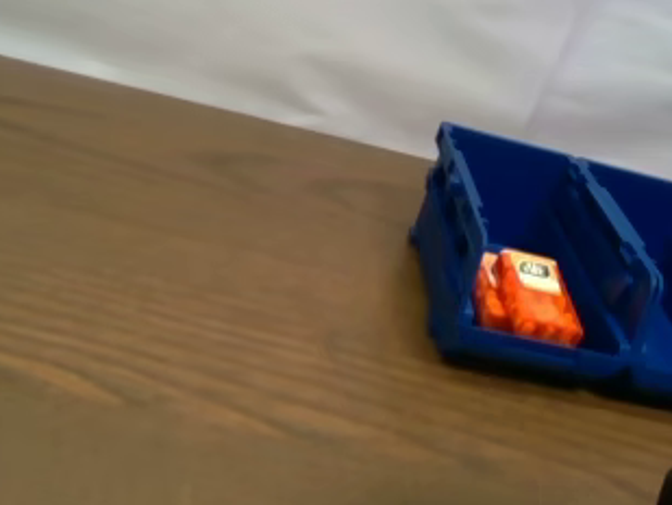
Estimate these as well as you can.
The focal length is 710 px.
How far back from the lens is the spot at column 312, row 436, in centimeters? Just the number.
32.5
For the log: distance between the spot at column 316, row 301 and the spot at column 185, row 345, in centimeters? Just the number.
9.0
Do you have the tray in sight?
Yes
Find an orange candy. Give the pixel, then the depth in centimeters. Answer "none" if you can't see it.
column 531, row 294, 39.2 centimeters
